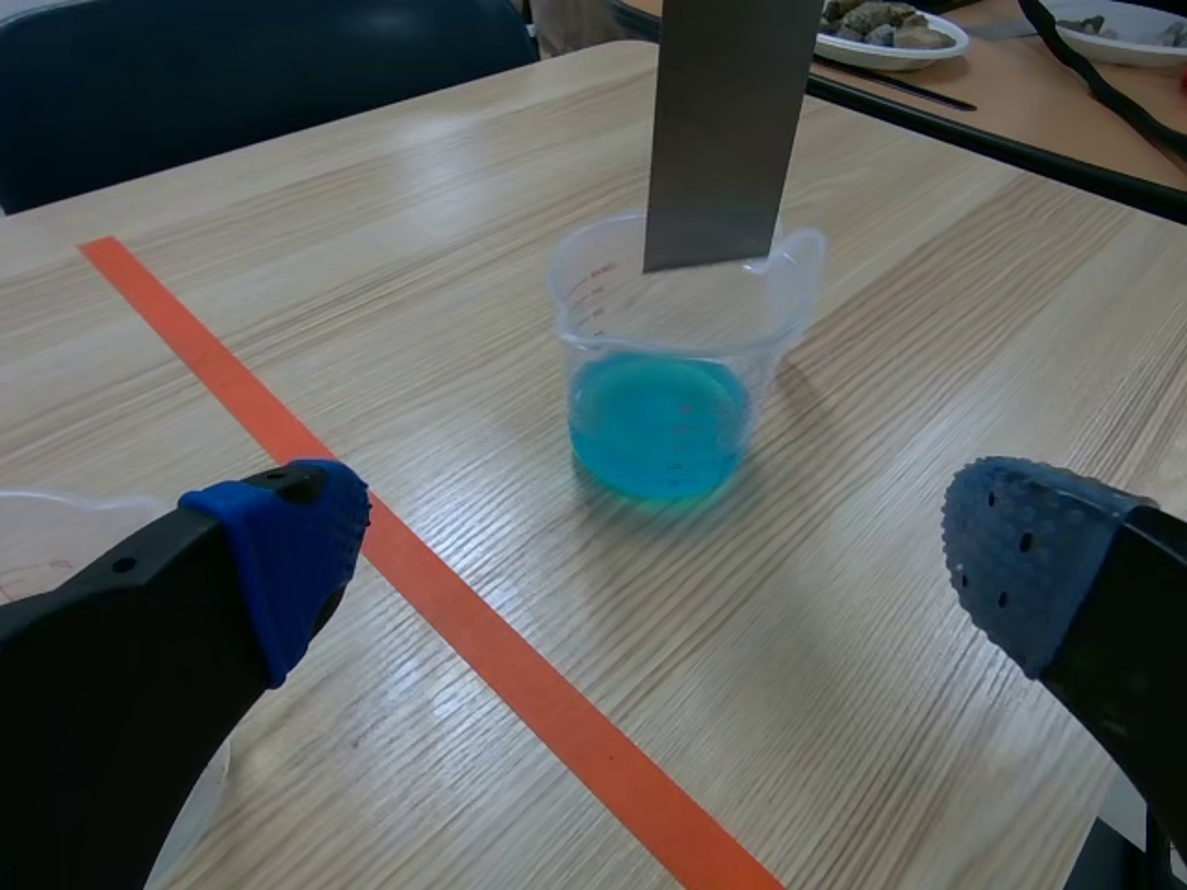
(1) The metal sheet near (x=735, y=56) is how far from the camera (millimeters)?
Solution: About 244 mm
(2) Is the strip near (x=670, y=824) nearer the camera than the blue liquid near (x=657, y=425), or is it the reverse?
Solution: The strip
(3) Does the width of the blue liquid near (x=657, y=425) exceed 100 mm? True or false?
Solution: False
